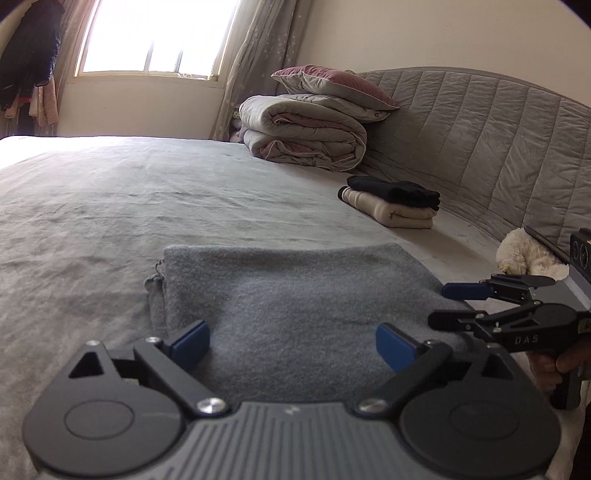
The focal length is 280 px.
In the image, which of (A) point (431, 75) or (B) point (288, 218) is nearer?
(B) point (288, 218)

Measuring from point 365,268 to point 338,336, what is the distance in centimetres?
12.7

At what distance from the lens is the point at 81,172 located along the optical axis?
18.35 inches

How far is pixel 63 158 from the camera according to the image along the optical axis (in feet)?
1.847

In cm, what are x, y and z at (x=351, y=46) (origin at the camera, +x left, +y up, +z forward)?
(-42.4, 151.6, 149.7)

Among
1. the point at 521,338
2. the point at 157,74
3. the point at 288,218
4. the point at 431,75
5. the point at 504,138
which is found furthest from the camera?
the point at 157,74

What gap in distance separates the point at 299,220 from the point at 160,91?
7.595 ft

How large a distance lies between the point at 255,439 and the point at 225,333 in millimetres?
104

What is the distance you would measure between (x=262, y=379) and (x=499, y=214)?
91.2 cm

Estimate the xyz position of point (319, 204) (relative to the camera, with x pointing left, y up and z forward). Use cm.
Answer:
(-5.8, 11.5, 57.0)

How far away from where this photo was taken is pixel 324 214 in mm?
509

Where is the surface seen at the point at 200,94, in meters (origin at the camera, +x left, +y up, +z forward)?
(0.814, 1.473, 2.048)

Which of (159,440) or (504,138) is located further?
(504,138)

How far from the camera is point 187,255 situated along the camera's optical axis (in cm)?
19.9

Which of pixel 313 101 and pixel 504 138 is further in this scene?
pixel 313 101

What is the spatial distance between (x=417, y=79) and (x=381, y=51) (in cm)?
47.1

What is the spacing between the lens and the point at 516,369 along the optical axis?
63mm

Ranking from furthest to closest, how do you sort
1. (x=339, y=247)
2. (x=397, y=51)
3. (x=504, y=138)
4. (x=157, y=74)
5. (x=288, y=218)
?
(x=157, y=74)
(x=397, y=51)
(x=504, y=138)
(x=288, y=218)
(x=339, y=247)

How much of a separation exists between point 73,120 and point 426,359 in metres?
2.740

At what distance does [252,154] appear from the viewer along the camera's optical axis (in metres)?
1.076

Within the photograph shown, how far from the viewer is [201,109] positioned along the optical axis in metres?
2.120

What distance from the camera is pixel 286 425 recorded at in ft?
0.181

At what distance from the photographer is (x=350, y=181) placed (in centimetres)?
62.7
